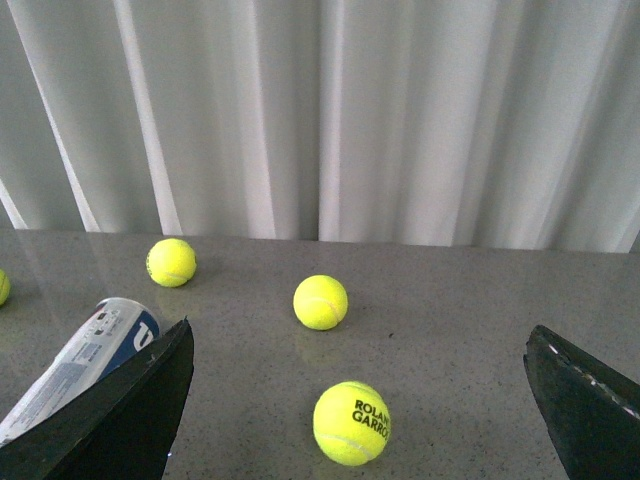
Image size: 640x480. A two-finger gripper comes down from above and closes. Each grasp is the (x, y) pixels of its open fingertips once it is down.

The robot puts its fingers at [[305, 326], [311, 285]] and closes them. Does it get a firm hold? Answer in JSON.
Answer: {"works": true}

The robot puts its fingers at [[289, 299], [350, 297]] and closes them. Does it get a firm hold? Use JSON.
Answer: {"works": true}

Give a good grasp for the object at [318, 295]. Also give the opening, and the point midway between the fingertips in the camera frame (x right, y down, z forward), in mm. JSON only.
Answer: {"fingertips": [[287, 306], [353, 301]], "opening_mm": 82, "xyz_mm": [0, 74, 497]}

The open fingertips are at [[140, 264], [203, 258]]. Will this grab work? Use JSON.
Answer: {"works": true}

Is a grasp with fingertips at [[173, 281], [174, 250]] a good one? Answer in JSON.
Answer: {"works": true}

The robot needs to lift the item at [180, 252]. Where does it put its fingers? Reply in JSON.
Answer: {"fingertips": [[138, 266], [202, 264]]}

